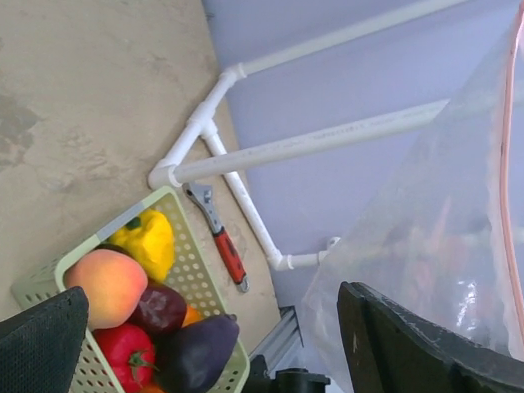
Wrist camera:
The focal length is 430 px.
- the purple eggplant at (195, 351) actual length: 5.0in
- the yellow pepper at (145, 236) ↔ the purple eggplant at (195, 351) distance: 5.7in
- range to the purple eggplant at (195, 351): 18.9in
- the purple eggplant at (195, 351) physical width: 2.8in
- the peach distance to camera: 15.1in
